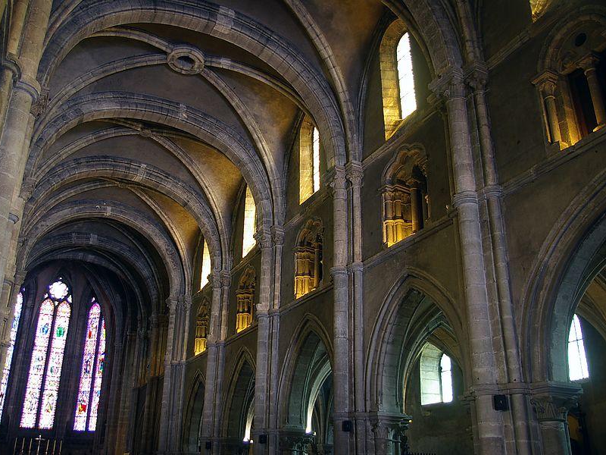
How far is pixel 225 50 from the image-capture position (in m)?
17.9

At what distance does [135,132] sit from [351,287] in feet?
35.2

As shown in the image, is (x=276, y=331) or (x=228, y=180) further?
(x=228, y=180)

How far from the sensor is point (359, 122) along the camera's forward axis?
16353 mm

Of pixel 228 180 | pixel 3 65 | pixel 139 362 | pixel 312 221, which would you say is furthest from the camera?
pixel 139 362

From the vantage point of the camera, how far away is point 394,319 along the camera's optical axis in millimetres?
13335

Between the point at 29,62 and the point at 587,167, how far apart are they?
8671 mm

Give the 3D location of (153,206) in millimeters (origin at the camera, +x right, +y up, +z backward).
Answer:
(-6224, 866, -26530)

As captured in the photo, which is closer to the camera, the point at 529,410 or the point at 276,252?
the point at 529,410

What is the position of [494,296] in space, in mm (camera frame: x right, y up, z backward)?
(3132, -1123, -10415)

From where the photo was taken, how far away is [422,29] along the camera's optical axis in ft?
43.5

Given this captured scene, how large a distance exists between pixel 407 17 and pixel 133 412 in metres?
25.7

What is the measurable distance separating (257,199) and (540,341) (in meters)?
12.1

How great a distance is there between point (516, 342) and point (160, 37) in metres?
12.5

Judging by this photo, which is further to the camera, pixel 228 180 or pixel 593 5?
pixel 228 180

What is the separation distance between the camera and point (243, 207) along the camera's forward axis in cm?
2323

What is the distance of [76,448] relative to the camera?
36.3 metres

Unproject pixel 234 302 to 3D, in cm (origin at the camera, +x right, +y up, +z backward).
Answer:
(-239, -262, -2218)

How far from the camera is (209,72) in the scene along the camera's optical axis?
61.4 feet

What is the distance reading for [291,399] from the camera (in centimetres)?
1711

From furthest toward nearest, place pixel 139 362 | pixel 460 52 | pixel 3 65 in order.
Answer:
pixel 139 362 > pixel 460 52 > pixel 3 65

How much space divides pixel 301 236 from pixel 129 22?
23.9 feet

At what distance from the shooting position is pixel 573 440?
15.8m
